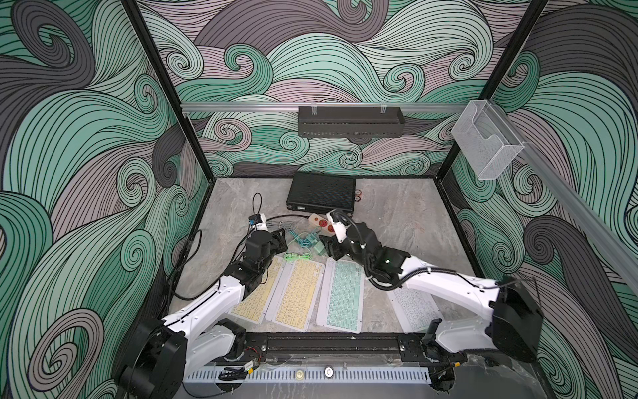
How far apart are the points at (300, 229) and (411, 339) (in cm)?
55.5
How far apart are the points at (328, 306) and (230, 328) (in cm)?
33.1
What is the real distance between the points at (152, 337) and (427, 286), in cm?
54.9
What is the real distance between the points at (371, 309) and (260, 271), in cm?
43.2
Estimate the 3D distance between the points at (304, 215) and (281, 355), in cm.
53.3
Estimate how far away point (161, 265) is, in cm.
89.4
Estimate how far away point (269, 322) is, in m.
0.797
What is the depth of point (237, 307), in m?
0.822
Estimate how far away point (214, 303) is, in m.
0.507
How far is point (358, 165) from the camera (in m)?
1.236
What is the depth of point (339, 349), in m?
0.761
